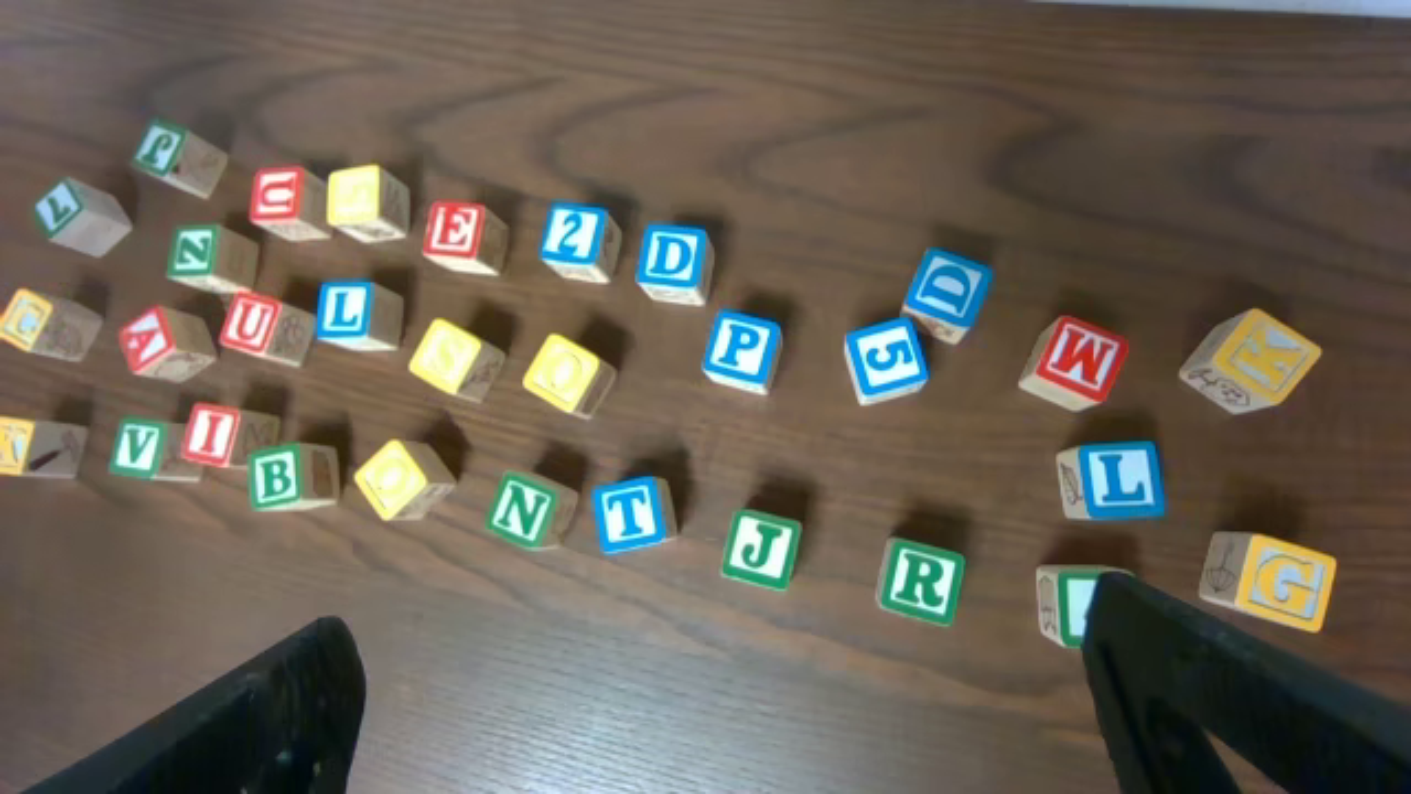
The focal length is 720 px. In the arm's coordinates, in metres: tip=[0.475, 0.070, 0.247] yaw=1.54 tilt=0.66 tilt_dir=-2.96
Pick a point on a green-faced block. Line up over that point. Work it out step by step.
Green-faced block: pixel (761, 543)
Where the gripper would land: (783, 583)
Error right in the picture ≈ -0.009 m
Error up in the picture ≈ 0.017 m
Picture right, in the arm's axes = (cos(yaw), sin(yaw)) = (cos(1.54), sin(1.54)) = (0.031, 1.000)
Picture up, in the arm's axes = (-sin(yaw), cos(yaw)) = (-1.000, 0.031)
Move = error right × picture right + error up × picture up = -0.009 × (0.031, 1.000) + 0.017 × (-1.000, 0.031) = (-0.017, -0.008) m
Target = tip + move = (0.475, 0.070) + (-0.017, -0.008) = (0.458, 0.062) m
Distance to move = √((-0.017)² + (-0.008)²) = 0.019 m
Lined up already (within 0.02 m)? 0.019 < 0.02, so yes
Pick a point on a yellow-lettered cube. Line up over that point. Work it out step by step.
Yellow-lettered cube: pixel (569, 376)
Where the gripper would land: (783, 583)
Error right in the picture ≈ -0.099 m
Error up in the picture ≈ 0.095 m
Picture right, in the arm's axes = (cos(yaw), sin(yaw)) = (cos(1.54), sin(1.54)) = (0.031, 1.000)
Picture up, in the arm's axes = (-sin(yaw), cos(yaw)) = (-1.000, 0.031)
Move = error right × picture right + error up × picture up = -0.099 × (0.031, 1.000) + 0.095 × (-1.000, 0.031) = (-0.098, -0.096) m
Target = tip + move = (0.475, 0.070) + (-0.098, -0.096) = (0.377, -0.026) m
Distance to move = √((-0.098)² + (-0.096)²) = 0.137 m
Lined up already (within 0.02 m)? 0.137 ≥ 0.02, so no
